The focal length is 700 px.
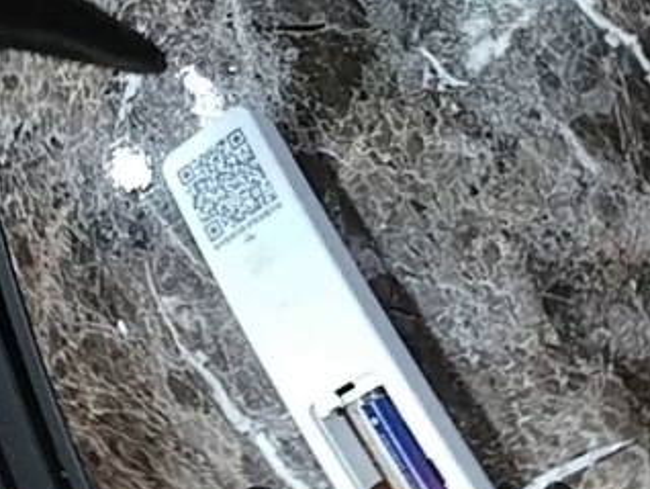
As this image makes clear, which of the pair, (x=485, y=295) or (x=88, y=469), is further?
(x=88, y=469)

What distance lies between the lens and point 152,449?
0.24 m

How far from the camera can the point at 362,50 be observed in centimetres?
21.6

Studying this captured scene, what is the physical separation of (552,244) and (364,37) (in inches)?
3.44

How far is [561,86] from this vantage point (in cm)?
19.5

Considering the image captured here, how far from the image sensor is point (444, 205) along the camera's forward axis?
0.21 m

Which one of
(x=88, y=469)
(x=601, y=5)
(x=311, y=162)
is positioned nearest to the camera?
(x=601, y=5)

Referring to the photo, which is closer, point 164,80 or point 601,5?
point 601,5

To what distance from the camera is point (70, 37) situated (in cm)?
12.8

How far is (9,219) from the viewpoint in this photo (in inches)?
10.32

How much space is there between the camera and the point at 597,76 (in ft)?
0.63

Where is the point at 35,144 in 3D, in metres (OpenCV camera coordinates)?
(-0.115, -0.037, 0.259)

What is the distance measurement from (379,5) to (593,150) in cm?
8.2

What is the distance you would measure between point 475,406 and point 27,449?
0.17 meters

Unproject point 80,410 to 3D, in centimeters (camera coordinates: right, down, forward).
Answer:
(-9.1, 6.3, 24.8)

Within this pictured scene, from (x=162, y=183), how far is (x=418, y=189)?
8.9 cm

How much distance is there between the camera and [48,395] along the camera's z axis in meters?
0.25

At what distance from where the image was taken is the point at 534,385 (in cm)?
19.5

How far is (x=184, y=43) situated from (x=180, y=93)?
0.059 feet

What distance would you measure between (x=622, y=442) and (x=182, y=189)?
0.15 metres

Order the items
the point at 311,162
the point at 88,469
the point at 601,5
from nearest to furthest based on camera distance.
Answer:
the point at 601,5 → the point at 311,162 → the point at 88,469

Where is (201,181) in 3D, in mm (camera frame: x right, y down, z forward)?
(-37, -19, 208)

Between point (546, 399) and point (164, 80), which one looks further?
point (164, 80)
